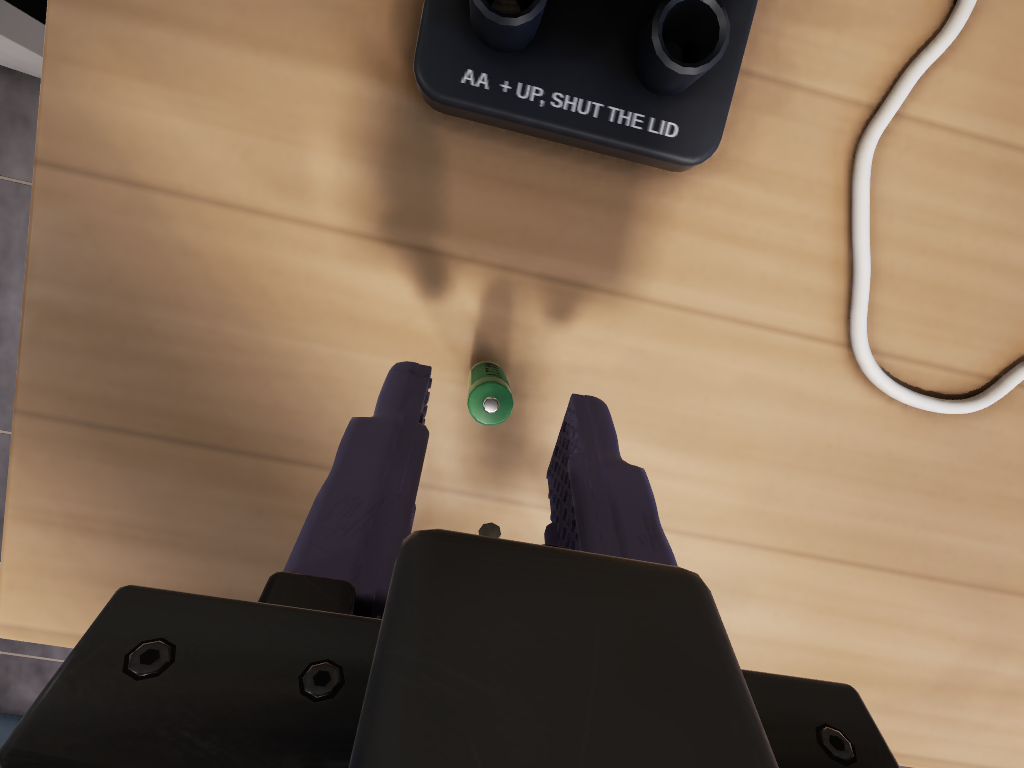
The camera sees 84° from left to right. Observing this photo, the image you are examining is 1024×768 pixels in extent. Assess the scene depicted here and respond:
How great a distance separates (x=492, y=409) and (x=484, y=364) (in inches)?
1.51

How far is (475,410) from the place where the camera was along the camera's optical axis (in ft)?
0.574

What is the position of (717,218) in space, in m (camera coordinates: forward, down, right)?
(0.219, -0.064, 0.079)

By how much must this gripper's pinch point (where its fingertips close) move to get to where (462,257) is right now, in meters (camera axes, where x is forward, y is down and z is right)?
(0.057, -0.058, -0.013)

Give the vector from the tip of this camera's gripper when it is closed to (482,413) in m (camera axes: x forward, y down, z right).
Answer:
(0.018, -0.001, -0.004)

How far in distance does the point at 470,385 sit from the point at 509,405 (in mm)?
18

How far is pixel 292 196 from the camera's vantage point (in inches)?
8.13

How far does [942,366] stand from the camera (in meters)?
0.236

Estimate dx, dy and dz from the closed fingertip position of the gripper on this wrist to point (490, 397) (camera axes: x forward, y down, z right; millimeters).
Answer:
(16, -6, -1)

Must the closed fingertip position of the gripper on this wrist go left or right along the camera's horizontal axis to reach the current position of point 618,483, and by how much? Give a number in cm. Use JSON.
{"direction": "right", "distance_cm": 2.8}

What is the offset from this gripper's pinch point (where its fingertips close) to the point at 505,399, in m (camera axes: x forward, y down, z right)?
(0.017, -0.006, 0.003)

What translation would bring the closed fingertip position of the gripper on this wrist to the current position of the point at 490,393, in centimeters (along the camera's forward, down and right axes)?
(1.7, -0.8, -0.1)

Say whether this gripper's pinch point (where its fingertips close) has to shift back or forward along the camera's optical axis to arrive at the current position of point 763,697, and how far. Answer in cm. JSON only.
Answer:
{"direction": "back", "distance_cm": 8.6}

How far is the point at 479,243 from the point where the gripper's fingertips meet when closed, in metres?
0.085

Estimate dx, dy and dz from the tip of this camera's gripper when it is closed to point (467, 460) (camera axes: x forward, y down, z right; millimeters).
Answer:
(71, 20, -13)

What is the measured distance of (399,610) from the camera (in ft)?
0.152

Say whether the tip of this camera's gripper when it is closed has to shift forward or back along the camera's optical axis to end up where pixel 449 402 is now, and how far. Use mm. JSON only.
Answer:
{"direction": "forward", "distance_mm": 66}

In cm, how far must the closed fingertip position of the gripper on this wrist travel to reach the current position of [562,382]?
7.3

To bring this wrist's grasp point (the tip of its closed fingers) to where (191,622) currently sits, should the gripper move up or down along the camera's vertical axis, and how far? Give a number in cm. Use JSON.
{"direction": "down", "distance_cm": 1.6}
